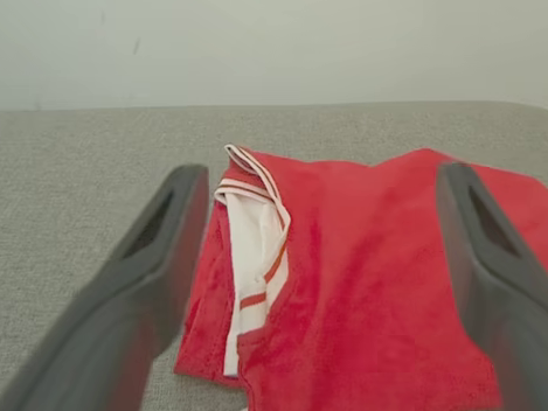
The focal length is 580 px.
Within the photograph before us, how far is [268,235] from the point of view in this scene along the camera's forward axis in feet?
0.961

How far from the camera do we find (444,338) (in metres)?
0.254

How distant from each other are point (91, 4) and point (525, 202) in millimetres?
494

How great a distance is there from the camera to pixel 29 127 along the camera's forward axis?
18.23 inches

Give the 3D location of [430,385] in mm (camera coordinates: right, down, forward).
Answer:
(64, 74, 242)

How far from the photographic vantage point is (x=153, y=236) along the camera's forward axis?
94 mm

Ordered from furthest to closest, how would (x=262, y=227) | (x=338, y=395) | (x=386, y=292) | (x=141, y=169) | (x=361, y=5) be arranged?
1. (x=361, y=5)
2. (x=141, y=169)
3. (x=262, y=227)
4. (x=386, y=292)
5. (x=338, y=395)

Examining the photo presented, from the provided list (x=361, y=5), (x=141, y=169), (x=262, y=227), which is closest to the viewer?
(x=262, y=227)

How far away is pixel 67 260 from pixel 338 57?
422 mm

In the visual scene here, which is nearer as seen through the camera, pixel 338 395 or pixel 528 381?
pixel 528 381

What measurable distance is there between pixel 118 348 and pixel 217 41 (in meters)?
0.592

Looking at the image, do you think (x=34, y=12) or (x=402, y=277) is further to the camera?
(x=34, y=12)

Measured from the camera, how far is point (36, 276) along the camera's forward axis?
0.313 m

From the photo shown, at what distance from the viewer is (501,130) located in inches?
18.30

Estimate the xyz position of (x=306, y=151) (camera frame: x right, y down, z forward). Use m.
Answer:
(0.023, -0.040, 0.422)

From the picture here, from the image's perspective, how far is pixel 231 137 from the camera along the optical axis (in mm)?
440

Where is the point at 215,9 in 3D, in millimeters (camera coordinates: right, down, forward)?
(-66, -214, 613)

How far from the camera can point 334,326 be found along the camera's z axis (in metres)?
0.251

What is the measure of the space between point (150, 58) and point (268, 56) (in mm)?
132

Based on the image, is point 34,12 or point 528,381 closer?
point 528,381

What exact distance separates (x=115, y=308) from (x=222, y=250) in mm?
229

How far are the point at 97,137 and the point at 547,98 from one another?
537mm

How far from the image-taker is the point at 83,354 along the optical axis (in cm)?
7.5
